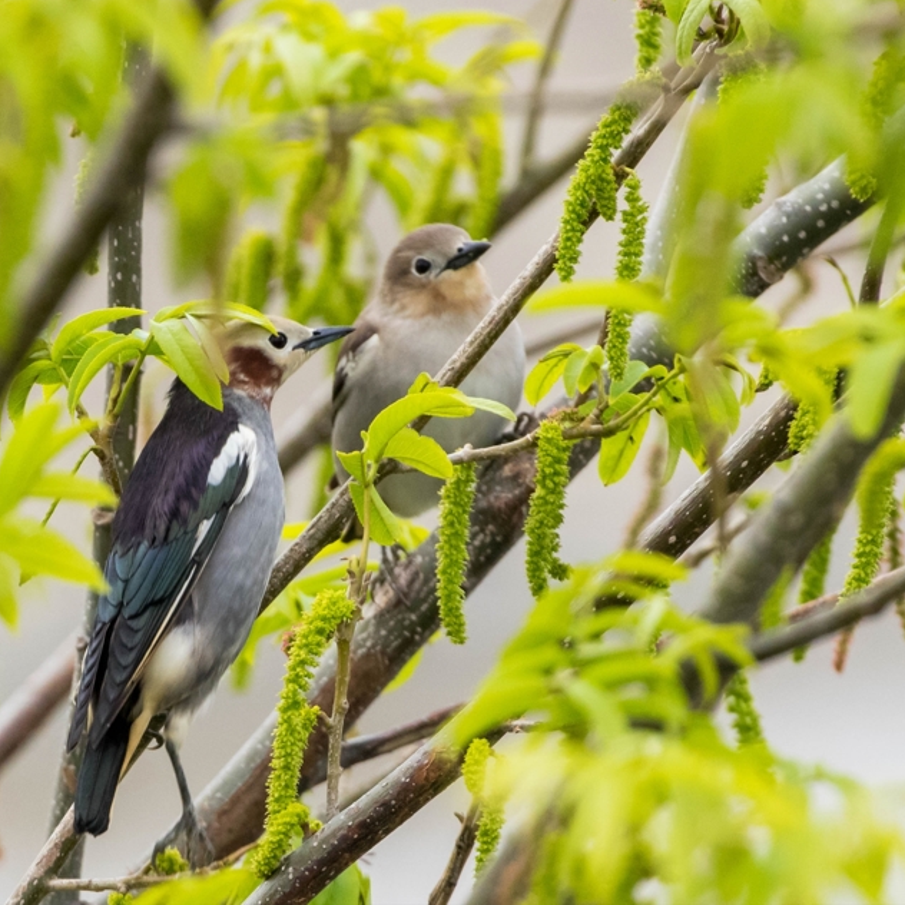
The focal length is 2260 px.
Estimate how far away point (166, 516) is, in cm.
61.9
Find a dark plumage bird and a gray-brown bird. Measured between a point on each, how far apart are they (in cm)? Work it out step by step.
Dark plumage bird: at (186, 570), depth ≈ 61.7 cm
Gray-brown bird: at (423, 345), depth ≈ 76.7 cm
Gap in the image plane ≈ 9.4 cm
Depth gap = 76.7 − 61.7 = 15.0 cm
Distance = √(gap in the image plane² + depth gap²) = √(9.4² + 15.0²) = 17.7 cm
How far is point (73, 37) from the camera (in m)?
0.330
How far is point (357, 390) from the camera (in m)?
0.757
